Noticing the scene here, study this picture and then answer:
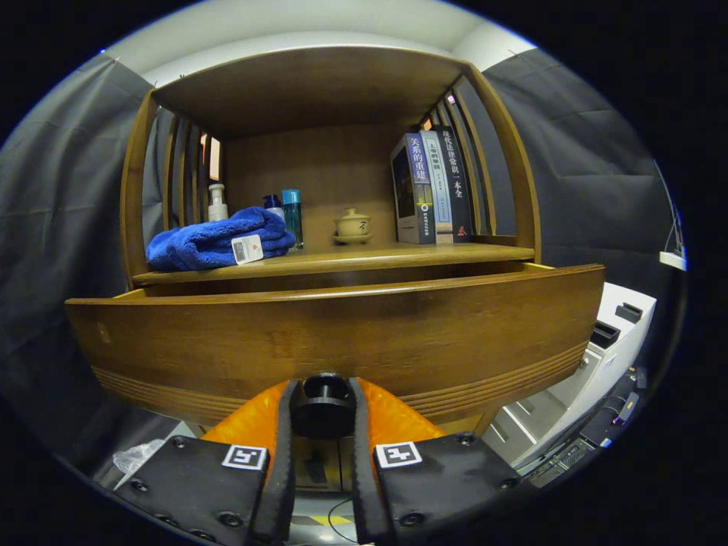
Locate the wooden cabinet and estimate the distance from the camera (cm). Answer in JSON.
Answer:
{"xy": [139, 189], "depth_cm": 23.5}

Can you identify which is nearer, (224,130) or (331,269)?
(331,269)

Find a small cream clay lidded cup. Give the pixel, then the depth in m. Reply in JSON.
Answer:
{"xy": [353, 225], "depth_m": 0.520}

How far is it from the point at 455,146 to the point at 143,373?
60.5 centimetres

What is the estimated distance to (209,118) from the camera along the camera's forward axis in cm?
37.5

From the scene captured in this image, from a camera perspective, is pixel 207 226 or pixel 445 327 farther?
pixel 207 226

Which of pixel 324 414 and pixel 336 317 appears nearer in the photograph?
pixel 324 414

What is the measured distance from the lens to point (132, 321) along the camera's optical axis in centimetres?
11.8

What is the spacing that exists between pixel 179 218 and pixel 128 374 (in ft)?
1.151

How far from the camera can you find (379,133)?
580 mm

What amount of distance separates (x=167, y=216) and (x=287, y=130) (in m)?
0.429

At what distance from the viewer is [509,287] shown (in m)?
0.147

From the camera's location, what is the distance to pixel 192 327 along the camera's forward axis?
12.5 cm

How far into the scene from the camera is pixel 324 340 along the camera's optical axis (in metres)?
0.137

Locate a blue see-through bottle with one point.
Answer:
[292, 216]

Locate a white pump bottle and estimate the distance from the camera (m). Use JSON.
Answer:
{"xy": [218, 203], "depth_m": 0.464}

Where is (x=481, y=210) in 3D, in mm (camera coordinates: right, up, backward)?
(215, 128, -397)

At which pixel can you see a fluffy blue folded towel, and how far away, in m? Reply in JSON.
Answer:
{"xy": [215, 241], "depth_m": 0.249}

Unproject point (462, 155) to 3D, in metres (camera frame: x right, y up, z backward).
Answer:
(0.203, 0.262, -0.407)

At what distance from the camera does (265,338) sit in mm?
132

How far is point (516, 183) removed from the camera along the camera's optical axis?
10.88 inches

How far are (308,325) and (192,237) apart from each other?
0.613 ft

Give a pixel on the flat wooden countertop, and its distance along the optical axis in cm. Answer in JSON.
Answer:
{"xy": [356, 260], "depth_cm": 26.3}
